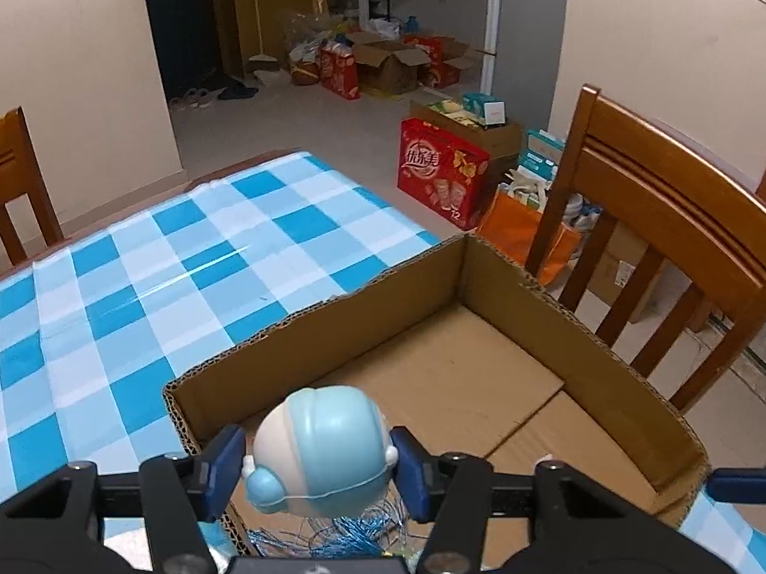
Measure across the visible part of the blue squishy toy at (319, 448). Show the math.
Physical size ≈ 4.0 cm
Edges: (319, 388), (319, 517)
Apparent size = 517 − 388 = 129 px
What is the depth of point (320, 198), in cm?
49.9
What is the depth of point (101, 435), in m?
0.31
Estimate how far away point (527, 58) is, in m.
1.52
